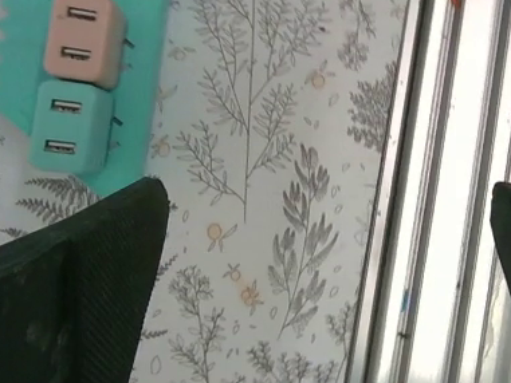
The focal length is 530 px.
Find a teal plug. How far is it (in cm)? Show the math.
Position in the image: (73, 118)
Edges: (65, 171), (77, 83)
Size in pixels = sqrt((77 - 65)^2 + (171 - 83)^2) = 89 px
Physical size: about 4.0 cm
Depth = focal length * physical size / size in pixels = 530 * 4.0 / 89 = 23.8 cm
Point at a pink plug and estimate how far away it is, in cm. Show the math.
Position in the image: (87, 23)
Edges: (48, 32), (122, 43)
Size in pixels = sqrt((122 - 48)^2 + (43 - 32)^2) = 75 px
Physical size: about 3.3 cm
Depth = focal length * physical size / size in pixels = 530 * 3.3 / 75 = 23.3 cm
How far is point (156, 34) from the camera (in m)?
0.284
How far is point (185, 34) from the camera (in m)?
0.312
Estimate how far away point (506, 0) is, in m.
0.321
